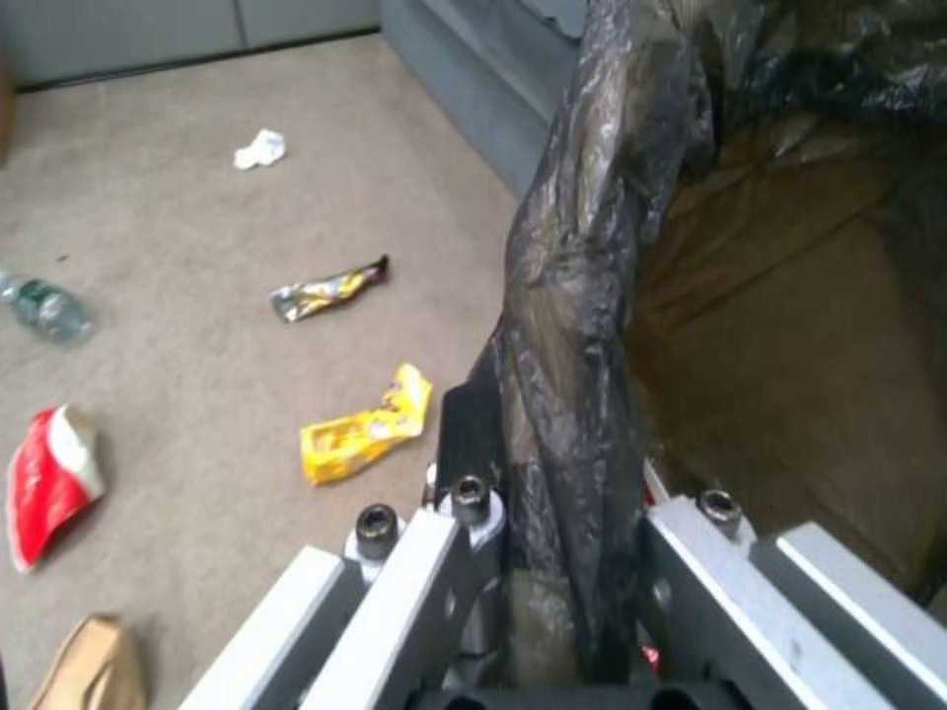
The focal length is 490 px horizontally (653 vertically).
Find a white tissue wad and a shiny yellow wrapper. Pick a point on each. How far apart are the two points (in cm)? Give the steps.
White tissue wad: at (259, 149), depth ~ 105.3 cm
Shiny yellow wrapper: at (366, 434), depth ~ 61.7 cm
Difference across the image ~ 52.8 cm
Depth difference = 105.3 - 61.7 = 43.6 cm
Straight-line distance = sqrt(difference across the image**2 + depth difference**2) = sqrt(52.8**2 + 43.6**2) = 68.5 cm
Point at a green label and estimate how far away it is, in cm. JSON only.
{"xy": [31, 296], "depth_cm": 72.0}
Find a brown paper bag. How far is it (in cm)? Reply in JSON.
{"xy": [88, 671], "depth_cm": 44.7}
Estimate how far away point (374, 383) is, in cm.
69.6
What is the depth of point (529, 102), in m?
0.855
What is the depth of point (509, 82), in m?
0.895
